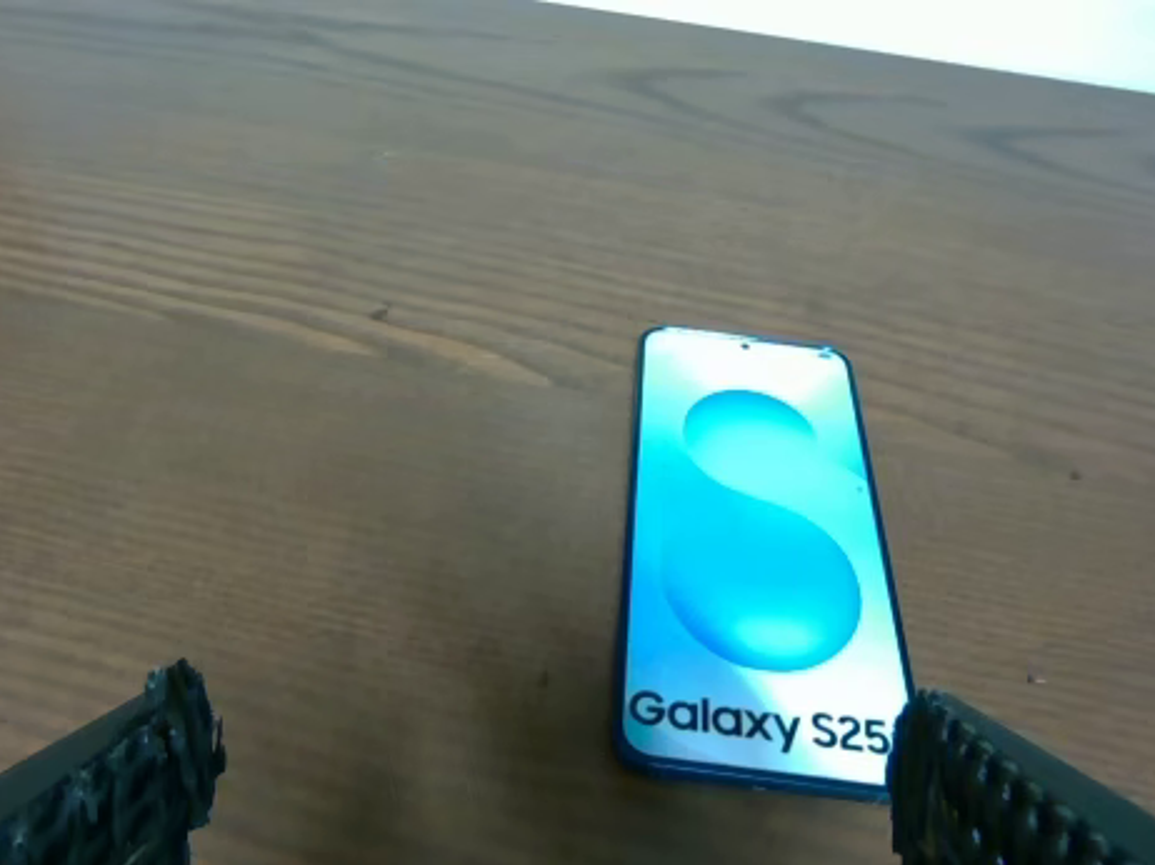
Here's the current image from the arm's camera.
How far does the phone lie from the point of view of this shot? Roughly 7.9in.
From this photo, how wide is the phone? The phone: about 2.9in.
